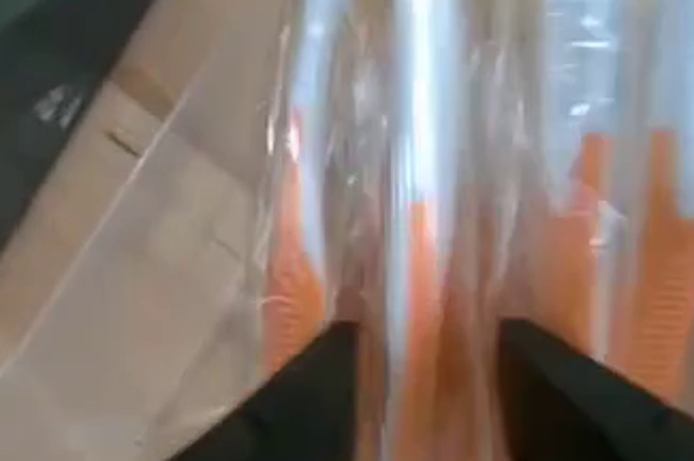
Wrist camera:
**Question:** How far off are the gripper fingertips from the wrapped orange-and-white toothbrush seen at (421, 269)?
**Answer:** 1.4 centimeters in a straight line.

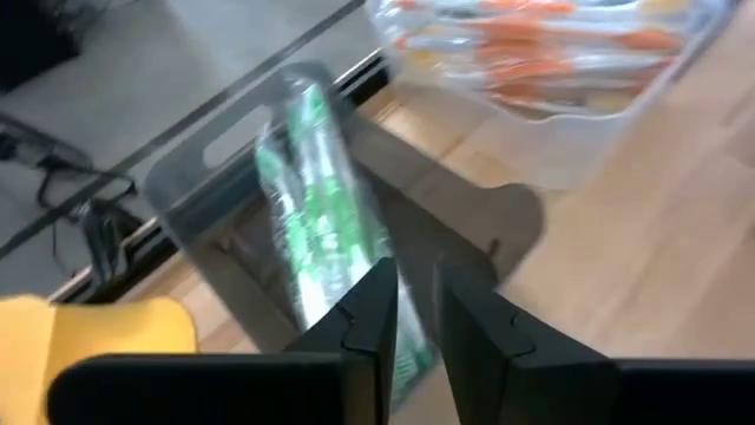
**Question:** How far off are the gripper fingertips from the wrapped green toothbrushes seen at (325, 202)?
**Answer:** 12.5 centimeters in a straight line.

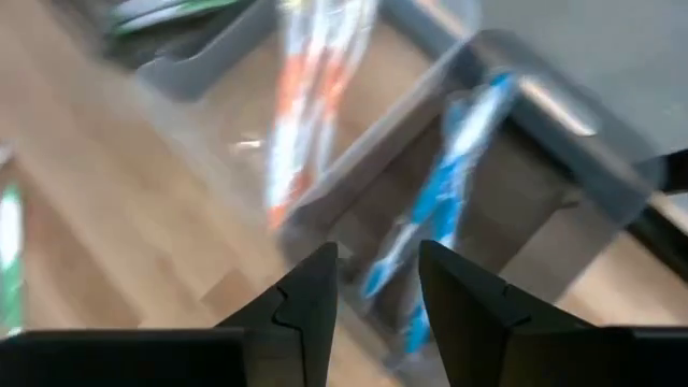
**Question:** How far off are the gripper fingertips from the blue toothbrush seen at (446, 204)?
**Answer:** 13.9 centimeters in a straight line.

